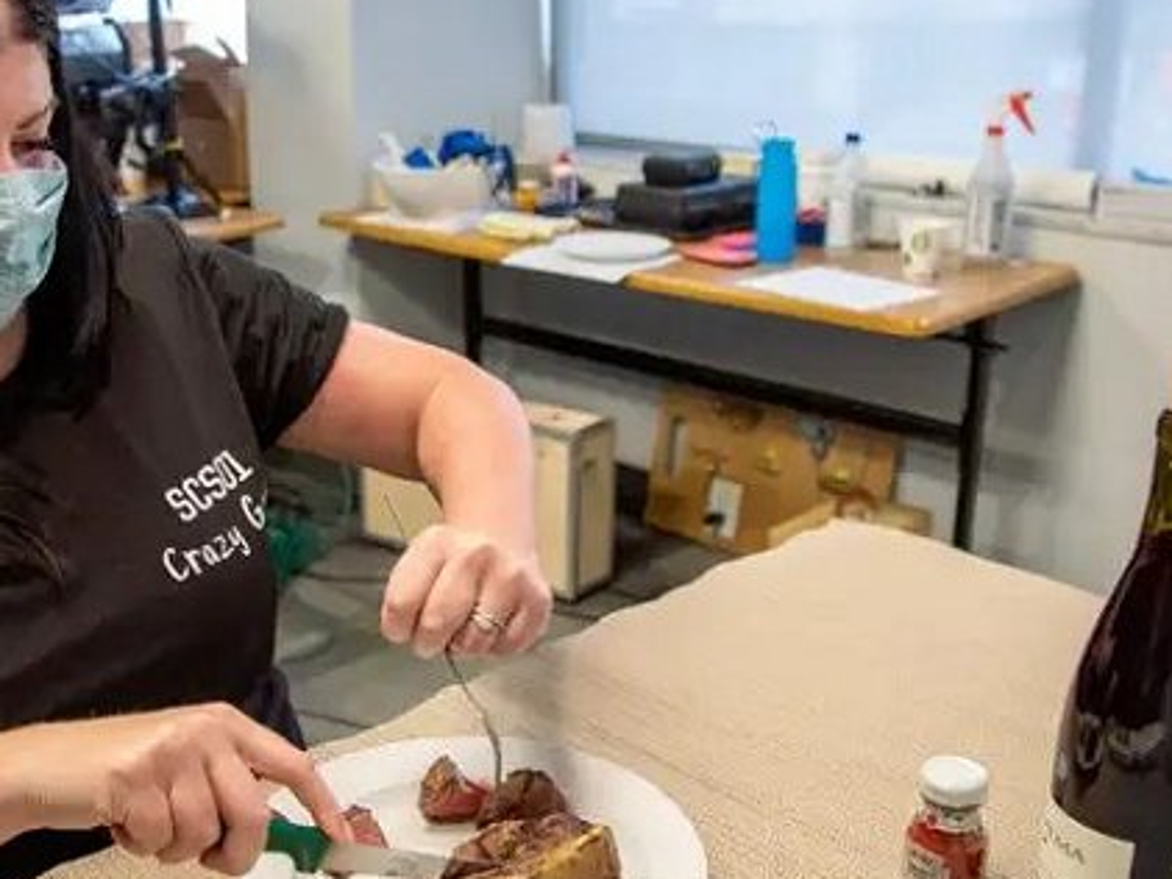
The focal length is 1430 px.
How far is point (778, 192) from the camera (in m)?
2.854
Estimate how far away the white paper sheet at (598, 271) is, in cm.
287.5
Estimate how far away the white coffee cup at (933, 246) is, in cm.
266.6
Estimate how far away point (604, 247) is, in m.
2.930
